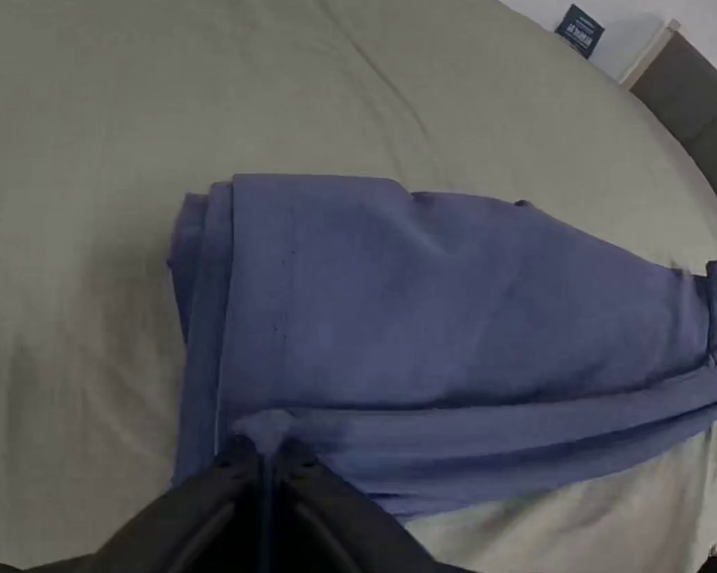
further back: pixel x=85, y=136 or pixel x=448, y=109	Pixel x=448, y=109
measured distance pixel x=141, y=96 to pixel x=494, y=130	266 mm
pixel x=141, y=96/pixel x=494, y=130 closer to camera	Pixel x=141, y=96
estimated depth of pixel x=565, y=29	941 mm
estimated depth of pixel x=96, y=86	155 mm
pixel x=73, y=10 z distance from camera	176 mm
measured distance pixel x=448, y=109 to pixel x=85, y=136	252 mm
